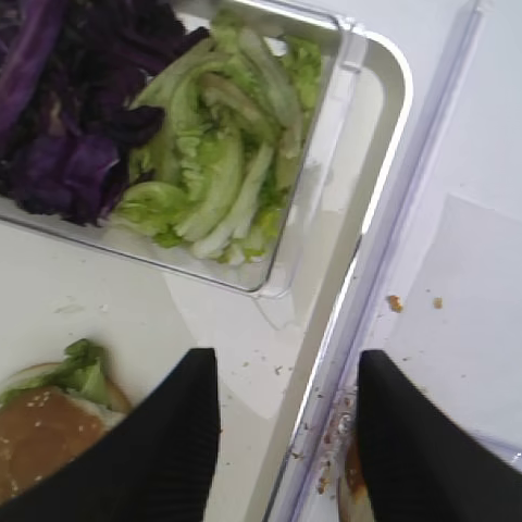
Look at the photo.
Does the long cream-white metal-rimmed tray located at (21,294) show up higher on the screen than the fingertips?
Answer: Yes.
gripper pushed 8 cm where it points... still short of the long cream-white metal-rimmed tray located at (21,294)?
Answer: Yes.
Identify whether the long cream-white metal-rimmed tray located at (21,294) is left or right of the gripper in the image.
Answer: left
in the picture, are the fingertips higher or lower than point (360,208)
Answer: Lower.
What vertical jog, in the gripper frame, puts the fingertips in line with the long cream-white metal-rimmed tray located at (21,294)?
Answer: 6.7 cm down.
